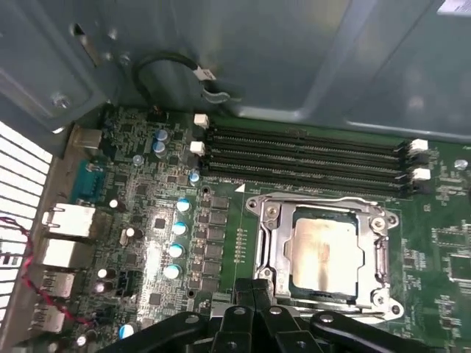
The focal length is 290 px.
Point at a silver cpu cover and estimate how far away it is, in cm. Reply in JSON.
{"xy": [331, 257], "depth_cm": 17.9}
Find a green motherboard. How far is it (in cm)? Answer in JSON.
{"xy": [429, 243], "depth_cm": 19.1}
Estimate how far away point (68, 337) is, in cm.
16.5
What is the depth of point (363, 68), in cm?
15.3
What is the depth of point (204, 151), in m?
0.192
